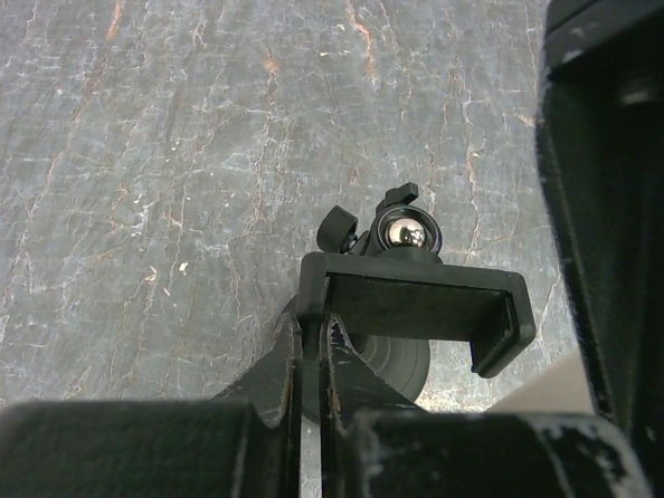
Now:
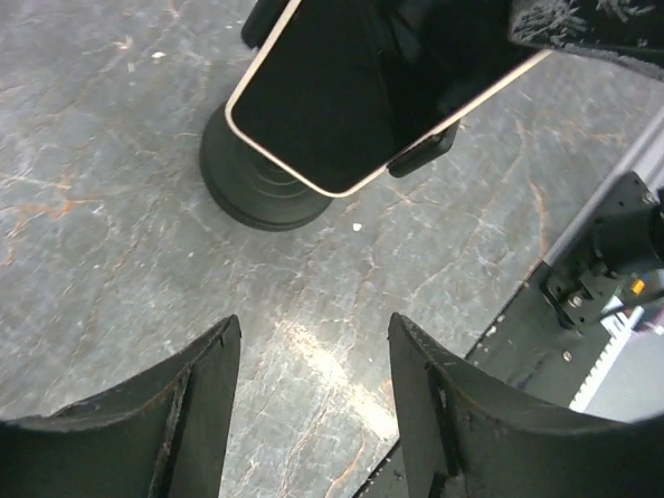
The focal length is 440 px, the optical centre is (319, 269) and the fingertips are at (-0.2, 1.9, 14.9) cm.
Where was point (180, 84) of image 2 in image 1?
[214, 279]
